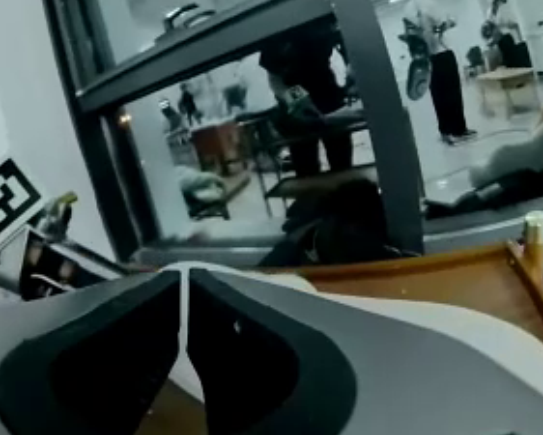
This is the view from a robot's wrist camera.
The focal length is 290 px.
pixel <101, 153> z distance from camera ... 0.911 m.
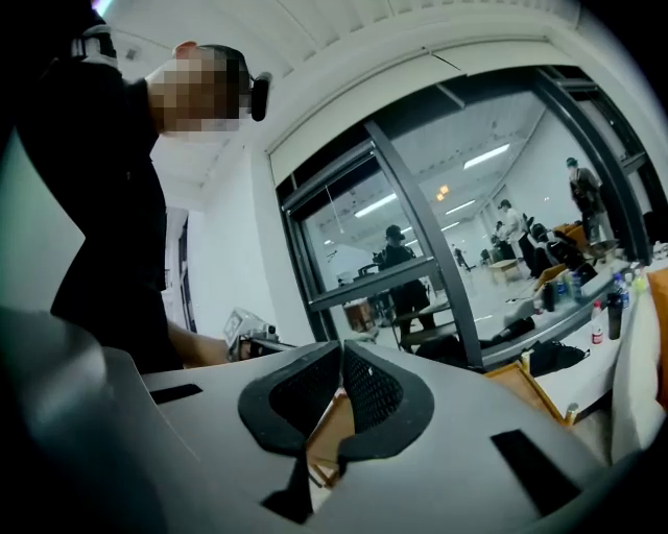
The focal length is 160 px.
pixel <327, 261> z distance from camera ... 1.289 m.
